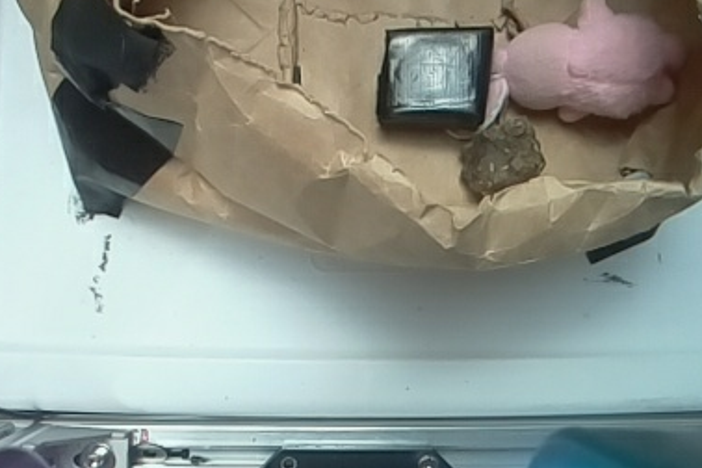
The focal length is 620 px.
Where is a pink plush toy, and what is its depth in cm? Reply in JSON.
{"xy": [589, 64], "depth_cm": 25.2}
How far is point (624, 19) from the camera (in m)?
0.252
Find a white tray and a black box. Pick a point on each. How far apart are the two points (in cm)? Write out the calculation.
White tray: pixel (266, 320), depth ≈ 29.2 cm
Black box: pixel (431, 73), depth ≈ 26.8 cm
Gap across the image ≈ 13.2 cm
Depth gap = 29.2 - 26.8 = 2.4 cm
Total distance = √(gap across the image² + depth gap²) = √(13.2² + 2.4²) = 13.4 cm
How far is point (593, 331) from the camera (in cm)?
27.6
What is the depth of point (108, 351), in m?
0.300
